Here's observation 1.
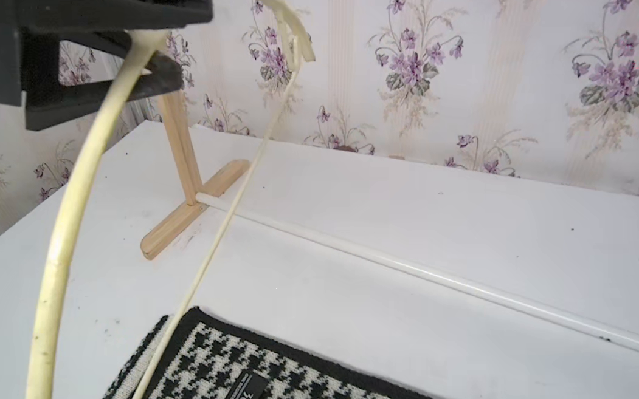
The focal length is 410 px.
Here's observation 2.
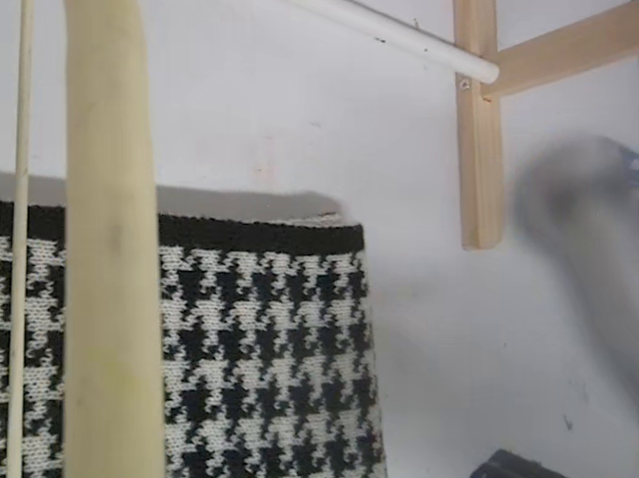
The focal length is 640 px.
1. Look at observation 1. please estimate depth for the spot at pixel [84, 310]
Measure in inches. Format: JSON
{"value_in": 17.5}
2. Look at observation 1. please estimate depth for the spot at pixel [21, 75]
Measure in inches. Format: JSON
{"value_in": 6.0}
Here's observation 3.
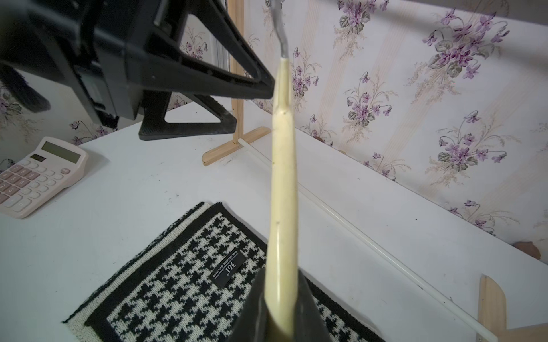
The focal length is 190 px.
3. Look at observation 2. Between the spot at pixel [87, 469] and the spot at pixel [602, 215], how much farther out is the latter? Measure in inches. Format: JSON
{"value_in": 20.6}
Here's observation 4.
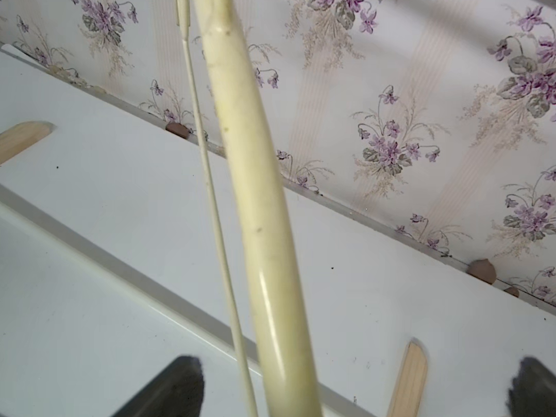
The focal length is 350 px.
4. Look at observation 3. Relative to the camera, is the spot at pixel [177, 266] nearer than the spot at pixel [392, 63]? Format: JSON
{"value": true}
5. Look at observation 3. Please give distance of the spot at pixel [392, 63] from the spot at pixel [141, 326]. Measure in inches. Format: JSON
{"value_in": 25.0}
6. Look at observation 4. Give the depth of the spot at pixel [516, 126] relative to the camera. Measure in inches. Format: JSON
{"value_in": 13.7}
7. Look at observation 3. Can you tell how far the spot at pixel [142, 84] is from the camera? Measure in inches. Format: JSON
{"value_in": 3.4}
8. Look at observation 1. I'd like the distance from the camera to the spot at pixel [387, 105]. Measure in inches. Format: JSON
{"value_in": 26.0}
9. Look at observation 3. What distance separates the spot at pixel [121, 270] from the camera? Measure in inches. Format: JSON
{"value_in": 11.2}
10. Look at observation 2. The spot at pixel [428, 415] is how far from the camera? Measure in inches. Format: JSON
{"value_in": 17.0}
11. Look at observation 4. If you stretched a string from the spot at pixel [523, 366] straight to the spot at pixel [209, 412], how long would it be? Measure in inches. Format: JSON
{"value_in": 14.6}
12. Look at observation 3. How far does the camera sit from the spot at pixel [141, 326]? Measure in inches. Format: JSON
{"value_in": 9.7}
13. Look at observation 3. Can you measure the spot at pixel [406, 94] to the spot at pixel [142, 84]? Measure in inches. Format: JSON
{"value_in": 21.0}
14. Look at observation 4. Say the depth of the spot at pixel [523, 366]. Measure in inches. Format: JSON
{"value_in": 3.2}
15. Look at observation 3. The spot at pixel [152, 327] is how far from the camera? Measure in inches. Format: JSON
{"value_in": 9.7}
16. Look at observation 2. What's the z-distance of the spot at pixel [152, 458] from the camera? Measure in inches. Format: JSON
{"value_in": 3.0}
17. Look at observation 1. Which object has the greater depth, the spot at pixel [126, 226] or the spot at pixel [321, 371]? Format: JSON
{"value": "spot at pixel [126, 226]"}
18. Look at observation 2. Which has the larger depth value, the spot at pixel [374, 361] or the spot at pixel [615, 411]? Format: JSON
{"value": "spot at pixel [615, 411]"}
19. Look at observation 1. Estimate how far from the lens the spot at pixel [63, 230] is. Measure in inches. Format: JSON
{"value_in": 6.1}
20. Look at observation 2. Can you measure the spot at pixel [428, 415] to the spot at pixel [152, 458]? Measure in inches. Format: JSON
{"value_in": 14.6}
